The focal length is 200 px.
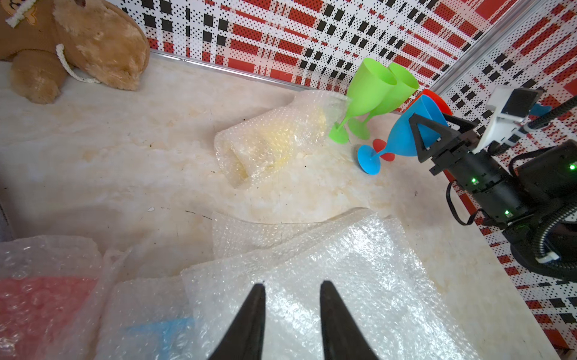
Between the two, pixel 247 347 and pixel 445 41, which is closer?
pixel 247 347

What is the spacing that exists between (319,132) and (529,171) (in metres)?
0.303

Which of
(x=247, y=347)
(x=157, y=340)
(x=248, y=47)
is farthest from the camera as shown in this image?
(x=248, y=47)

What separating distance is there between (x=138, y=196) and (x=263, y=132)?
19.2cm

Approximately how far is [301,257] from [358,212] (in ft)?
0.551

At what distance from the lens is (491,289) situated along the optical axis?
1.535 feet

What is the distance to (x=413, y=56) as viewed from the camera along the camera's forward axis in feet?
2.073

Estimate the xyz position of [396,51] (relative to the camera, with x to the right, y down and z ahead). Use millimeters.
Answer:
(315, -356, 609)

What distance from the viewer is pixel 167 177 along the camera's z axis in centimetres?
30.4

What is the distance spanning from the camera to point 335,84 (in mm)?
669

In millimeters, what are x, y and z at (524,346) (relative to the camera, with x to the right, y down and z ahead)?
(483, 329, 418)

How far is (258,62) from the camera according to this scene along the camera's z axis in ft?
1.795

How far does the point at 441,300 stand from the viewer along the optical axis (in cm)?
34.9

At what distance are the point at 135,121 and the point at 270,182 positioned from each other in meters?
0.239

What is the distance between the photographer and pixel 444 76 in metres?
0.707

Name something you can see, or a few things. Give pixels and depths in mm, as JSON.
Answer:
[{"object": "blue goblet", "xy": [402, 139], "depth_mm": 404}]

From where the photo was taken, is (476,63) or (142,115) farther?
(476,63)

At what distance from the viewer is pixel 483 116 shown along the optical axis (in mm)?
631
